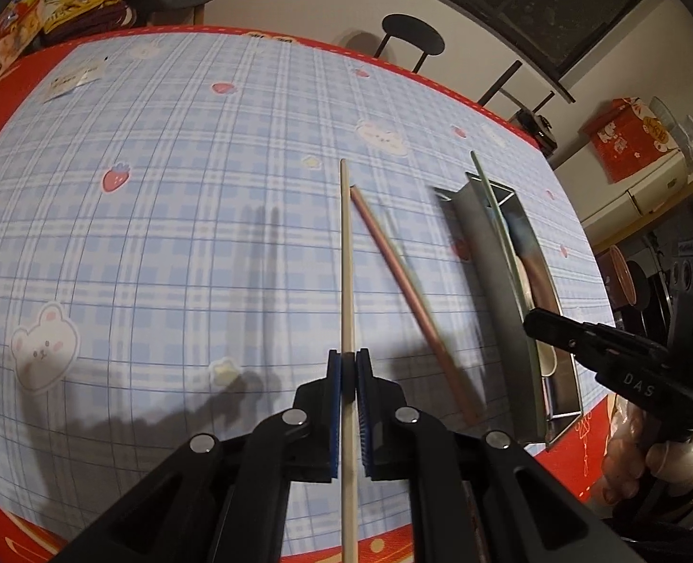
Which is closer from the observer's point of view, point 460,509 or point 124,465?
point 460,509

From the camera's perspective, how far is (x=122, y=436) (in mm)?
115

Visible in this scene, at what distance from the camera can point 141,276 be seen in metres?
0.157

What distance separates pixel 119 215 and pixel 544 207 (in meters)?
0.612

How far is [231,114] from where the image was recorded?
0.784 feet

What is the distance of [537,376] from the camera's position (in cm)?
20.4

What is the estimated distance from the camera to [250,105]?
0.254 meters

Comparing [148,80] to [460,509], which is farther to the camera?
[148,80]

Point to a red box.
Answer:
(632,140)

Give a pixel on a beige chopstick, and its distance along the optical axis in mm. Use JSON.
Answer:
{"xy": [346, 248], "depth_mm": 148}

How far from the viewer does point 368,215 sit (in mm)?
246

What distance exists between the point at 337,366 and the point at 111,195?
0.688 feet

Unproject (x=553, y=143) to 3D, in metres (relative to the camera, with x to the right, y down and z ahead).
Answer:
(0.994, -0.671, 1.044)

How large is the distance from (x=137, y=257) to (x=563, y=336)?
284 millimetres

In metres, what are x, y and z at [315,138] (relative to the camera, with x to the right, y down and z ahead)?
(-0.031, -0.142, 0.266)

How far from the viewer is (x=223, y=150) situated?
0.220 metres

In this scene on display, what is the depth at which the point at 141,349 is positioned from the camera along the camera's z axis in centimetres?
14.1

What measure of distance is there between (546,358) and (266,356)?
26.4cm

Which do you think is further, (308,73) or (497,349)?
(308,73)
